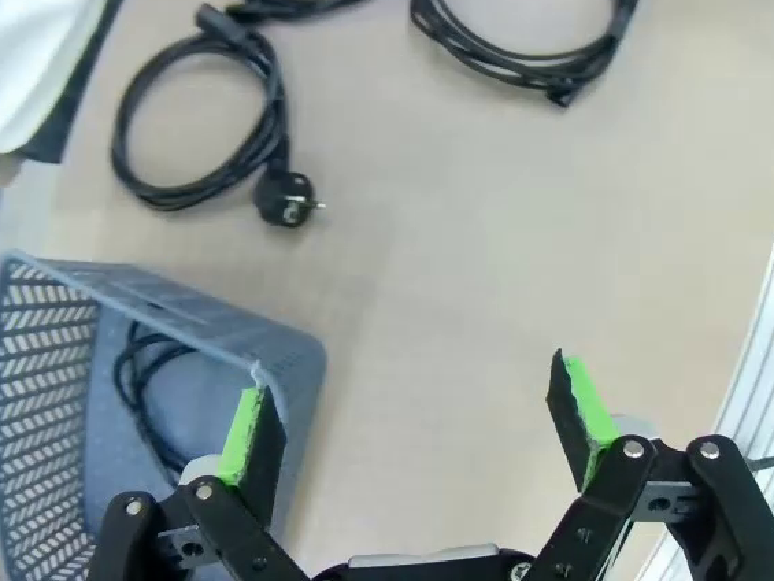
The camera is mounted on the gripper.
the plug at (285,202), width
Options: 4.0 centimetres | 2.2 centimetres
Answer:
4.0 centimetres
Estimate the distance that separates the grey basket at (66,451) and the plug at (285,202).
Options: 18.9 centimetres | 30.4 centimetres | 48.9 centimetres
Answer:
30.4 centimetres
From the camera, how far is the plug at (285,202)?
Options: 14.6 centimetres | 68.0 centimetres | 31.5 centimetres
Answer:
31.5 centimetres
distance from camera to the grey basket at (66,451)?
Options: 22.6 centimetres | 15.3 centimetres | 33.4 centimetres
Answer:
33.4 centimetres
